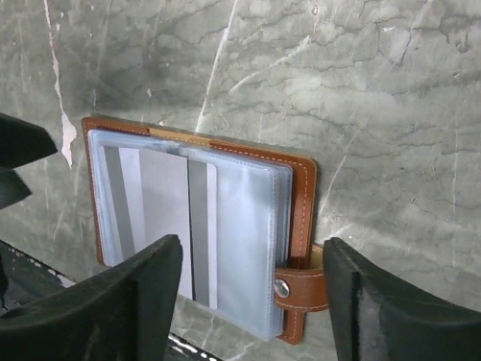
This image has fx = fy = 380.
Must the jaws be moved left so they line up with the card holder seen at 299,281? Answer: no
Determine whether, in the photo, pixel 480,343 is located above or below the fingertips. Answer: below
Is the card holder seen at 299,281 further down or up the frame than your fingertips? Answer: down
